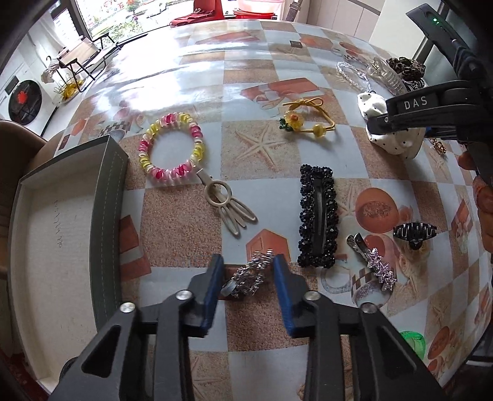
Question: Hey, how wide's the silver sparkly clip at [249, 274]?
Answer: 1.9cm

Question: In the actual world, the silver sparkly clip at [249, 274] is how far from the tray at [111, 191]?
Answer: 12.4cm

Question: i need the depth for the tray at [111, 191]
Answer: 12.2cm

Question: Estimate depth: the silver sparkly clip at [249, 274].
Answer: 12.0cm

